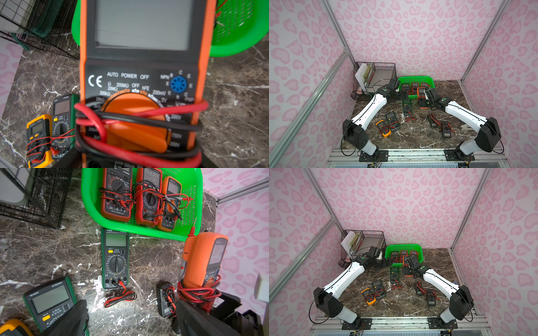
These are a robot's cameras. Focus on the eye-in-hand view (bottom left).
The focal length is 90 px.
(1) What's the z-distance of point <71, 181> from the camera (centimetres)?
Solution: 25.3 centimetres.
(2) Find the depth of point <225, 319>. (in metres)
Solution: 0.173 metres.
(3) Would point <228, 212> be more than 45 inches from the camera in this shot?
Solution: No.
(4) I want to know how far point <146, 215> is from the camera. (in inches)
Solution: 10.6 inches.
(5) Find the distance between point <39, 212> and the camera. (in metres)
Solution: 0.227 metres.
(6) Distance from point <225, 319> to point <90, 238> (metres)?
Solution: 0.345 metres.
